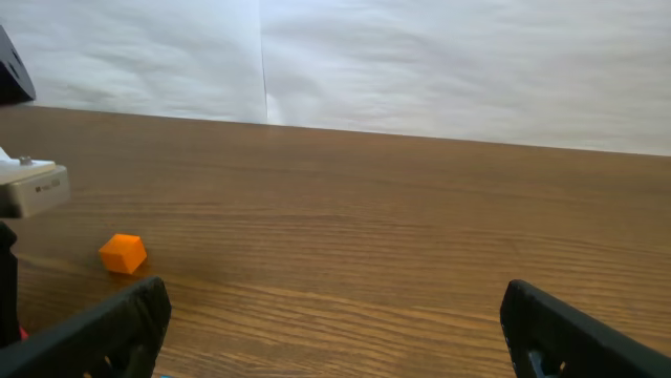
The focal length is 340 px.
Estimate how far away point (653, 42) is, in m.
0.494
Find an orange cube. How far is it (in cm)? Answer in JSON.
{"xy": [122, 252], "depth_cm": 32.3}
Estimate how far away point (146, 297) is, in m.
0.088
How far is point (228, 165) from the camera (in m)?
0.520
